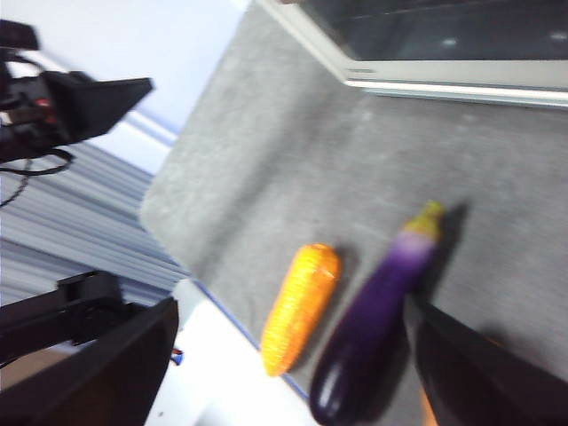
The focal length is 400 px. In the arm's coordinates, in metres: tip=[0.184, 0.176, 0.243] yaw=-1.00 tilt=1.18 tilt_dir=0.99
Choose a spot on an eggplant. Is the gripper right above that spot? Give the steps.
Eggplant: at (361, 337)
Going straight down, the gripper lands at: (533, 411)
Error right in the picture ~ -0.097 m
Error up in the picture ~ 0.059 m
Picture right, in the arm's axes = (cos(yaw), sin(yaw)) = (cos(-1.00), sin(-1.00)) = (0.540, -0.841)
Picture up, in the arm's axes = (-sin(yaw), cos(yaw)) = (0.841, 0.540)
Move = error right * picture right + error up * picture up = -0.097 * (0.540, -0.841) + 0.059 * (0.841, 0.540) = (-0.003, 0.113) m
New position = tip + move = (0.184, 0.176) + (-0.003, 0.113) = (0.181, 0.289) m
Distance to move = sqrt((-0.003)**2 + 0.113**2) = 0.113 m
Lined up (within 0.02 m)? 0.113 >= 0.02, so no
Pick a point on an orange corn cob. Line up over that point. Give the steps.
Orange corn cob: at (308, 286)
Going straight down, the gripper lands at: (533, 411)
Error right in the picture ~ -0.147 m
Error up in the picture ~ 0.118 m
Picture right, in the arm's axes = (cos(yaw), sin(yaw)) = (cos(-1.00), sin(-1.00)) = (0.540, -0.841)
Picture up, in the arm's axes = (-sin(yaw), cos(yaw)) = (0.841, 0.540)
Move = error right * picture right + error up * picture up = -0.147 * (0.540, -0.841) + 0.118 * (0.841, 0.540) = (0.020, 0.187) m
New position = tip + move = (0.184, 0.176) + (0.020, 0.187) = (0.204, 0.363) m
Distance to move = sqrt(0.020**2 + 0.187**2) = 0.188 m
Lined up before the move (within 0.02 m)? 0.188 >= 0.02, so no
